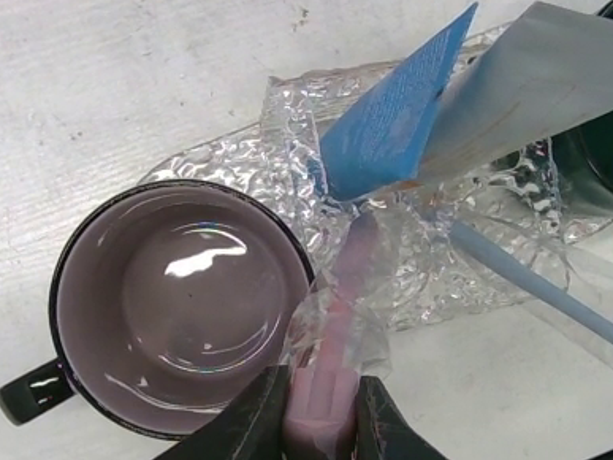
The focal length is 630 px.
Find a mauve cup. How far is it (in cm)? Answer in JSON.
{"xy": [178, 287], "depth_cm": 28.7}
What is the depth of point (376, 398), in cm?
12.1
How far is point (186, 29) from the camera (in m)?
0.29
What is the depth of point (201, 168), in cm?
29.3
